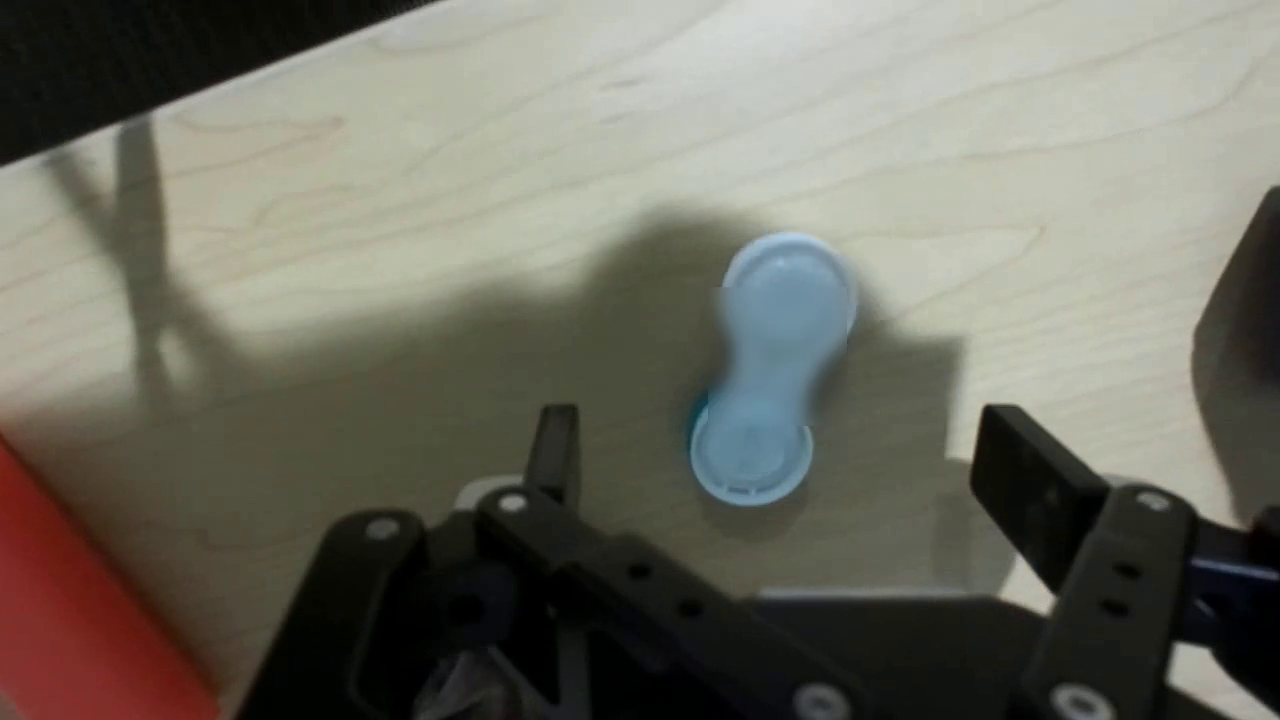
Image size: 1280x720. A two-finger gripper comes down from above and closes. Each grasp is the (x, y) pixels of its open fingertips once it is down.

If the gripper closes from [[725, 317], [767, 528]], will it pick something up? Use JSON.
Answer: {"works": false, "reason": "finger_hits_object"}

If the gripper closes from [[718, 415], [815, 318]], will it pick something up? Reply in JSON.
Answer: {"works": false, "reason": "too_narrow"}

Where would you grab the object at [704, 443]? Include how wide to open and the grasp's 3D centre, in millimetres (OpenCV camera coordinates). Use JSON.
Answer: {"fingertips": [[650, 482], [895, 240]], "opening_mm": 86, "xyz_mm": [30, 2, 182]}

